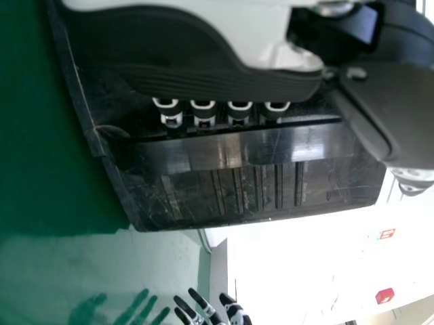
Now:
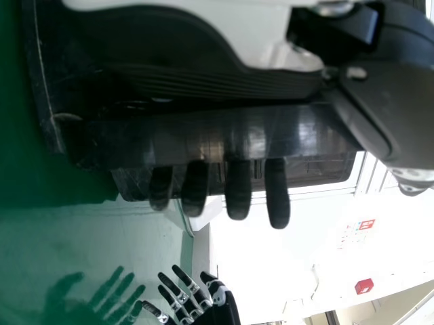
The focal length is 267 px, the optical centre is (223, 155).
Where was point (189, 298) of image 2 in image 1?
[205, 321]
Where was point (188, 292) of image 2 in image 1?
[203, 315]
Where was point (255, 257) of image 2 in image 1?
[275, 269]
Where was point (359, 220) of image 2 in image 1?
[380, 230]
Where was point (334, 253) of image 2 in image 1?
[354, 264]
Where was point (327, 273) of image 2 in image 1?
[347, 283]
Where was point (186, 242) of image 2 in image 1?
[204, 258]
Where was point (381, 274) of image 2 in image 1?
[401, 283]
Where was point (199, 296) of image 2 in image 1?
[214, 319]
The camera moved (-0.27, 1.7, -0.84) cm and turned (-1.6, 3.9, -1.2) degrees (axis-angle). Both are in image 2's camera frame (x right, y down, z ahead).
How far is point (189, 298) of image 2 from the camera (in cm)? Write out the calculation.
Same point in image 1: (205, 321)
Lens distortion: too large to triangulate
Depth ≈ 30.8 cm
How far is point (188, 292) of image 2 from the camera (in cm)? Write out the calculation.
Same point in image 1: (203, 315)
Lens distortion: too large to triangulate
Depth ≈ 32.3 cm
